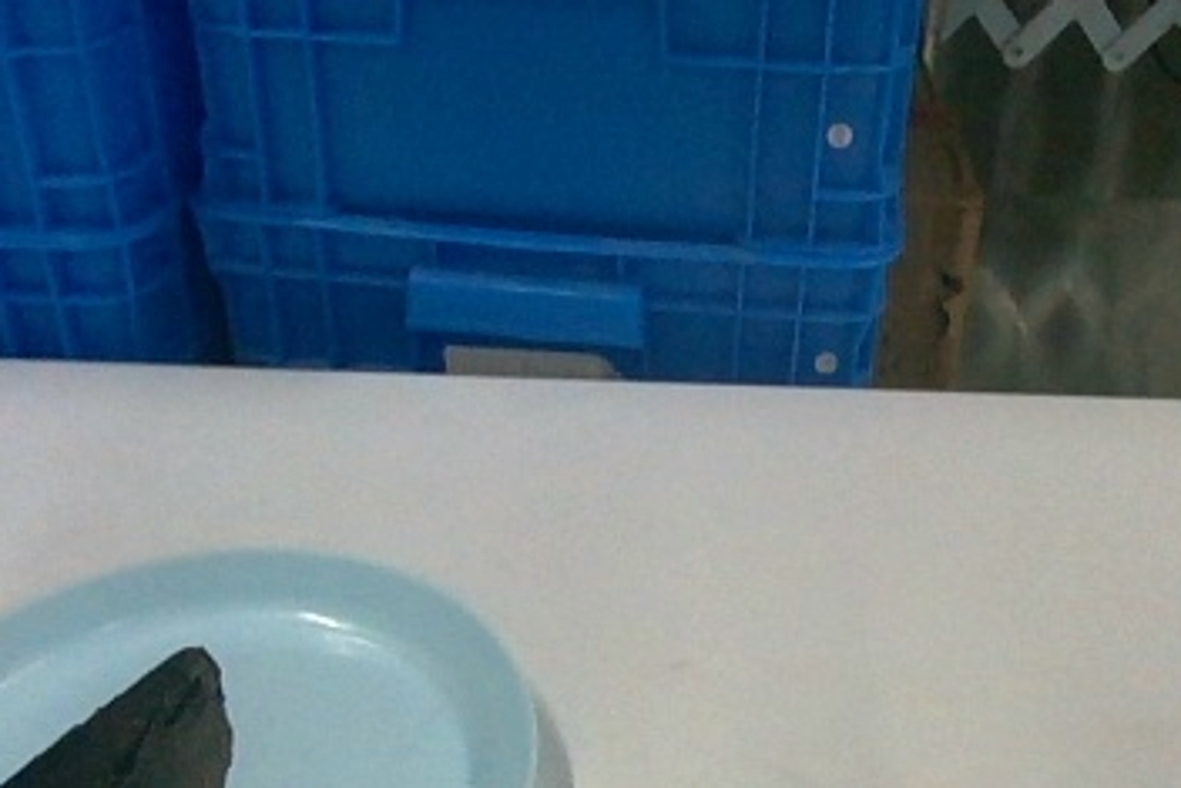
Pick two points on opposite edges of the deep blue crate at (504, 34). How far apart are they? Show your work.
Real size ≈ 30.0 cm
Endpoints: (191, 16), (915, 58)
Size in pixels = √((915 - 191)² + (58 - 16)²) = 725 px
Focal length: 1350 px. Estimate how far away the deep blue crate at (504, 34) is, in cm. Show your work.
Distance from the camera = focal length · real size / size in pixels = 1350 · 30.0 / 725 = 55.9 cm
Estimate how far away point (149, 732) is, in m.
0.087
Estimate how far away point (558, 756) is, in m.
0.388
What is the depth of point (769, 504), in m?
0.507
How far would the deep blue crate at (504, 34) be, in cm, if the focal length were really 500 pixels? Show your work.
Distance from the camera = focal length · real size / size in pixels = 500 · 30.0 / 725 = 20.7 cm
